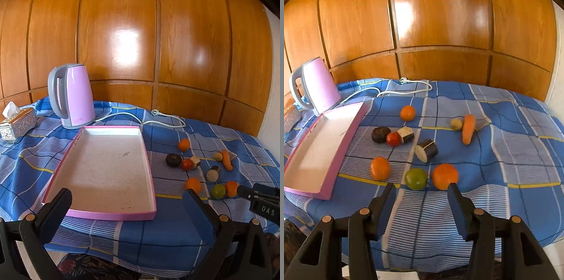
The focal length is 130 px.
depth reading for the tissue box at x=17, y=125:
344 millimeters
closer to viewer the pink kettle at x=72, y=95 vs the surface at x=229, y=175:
the surface at x=229, y=175
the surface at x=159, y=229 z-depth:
170 millimeters
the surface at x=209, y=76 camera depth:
529 millimeters
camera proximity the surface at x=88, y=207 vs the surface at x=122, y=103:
the surface at x=88, y=207
